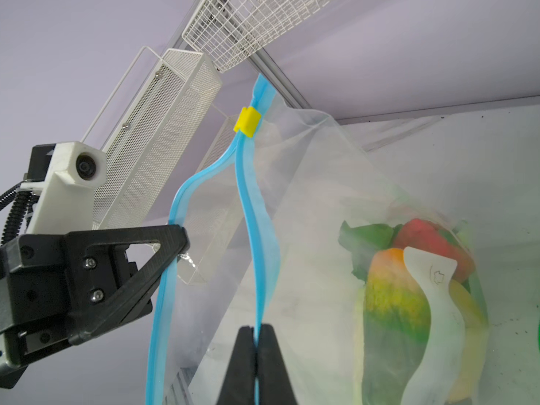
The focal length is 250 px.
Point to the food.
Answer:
(397,300)

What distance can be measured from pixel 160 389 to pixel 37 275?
0.104 m

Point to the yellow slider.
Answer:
(247, 121)

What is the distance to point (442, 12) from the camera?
1.137 ft

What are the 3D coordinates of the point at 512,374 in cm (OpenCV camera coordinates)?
(24.4, 16.3, 27.0)

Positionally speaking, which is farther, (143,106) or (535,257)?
(143,106)

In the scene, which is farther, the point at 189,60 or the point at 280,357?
the point at 189,60

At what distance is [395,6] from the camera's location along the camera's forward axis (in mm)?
369

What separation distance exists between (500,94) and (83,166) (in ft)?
1.873

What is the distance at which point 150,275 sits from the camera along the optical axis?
6.18 inches

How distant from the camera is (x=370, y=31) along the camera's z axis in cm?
42.0

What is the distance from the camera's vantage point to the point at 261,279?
0.101 metres

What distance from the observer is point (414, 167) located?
444 mm

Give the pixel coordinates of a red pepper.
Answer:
[419,232]

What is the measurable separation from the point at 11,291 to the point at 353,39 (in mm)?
542

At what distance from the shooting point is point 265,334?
0.281ft

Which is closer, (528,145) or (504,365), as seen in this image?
(504,365)

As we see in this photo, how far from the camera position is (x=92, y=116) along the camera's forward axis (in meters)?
0.429

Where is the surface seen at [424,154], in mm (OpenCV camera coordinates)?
(266, -79, 443)

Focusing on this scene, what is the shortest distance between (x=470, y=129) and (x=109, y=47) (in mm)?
635
